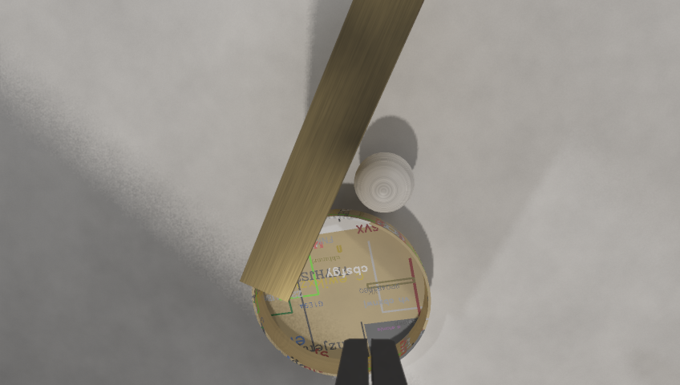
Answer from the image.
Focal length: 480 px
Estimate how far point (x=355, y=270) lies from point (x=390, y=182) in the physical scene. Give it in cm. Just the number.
9
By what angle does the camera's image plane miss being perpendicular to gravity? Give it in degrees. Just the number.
18
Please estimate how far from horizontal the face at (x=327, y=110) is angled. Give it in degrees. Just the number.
0
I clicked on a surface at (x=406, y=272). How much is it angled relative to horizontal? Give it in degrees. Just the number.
0
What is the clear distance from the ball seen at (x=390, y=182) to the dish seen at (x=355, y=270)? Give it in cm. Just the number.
1
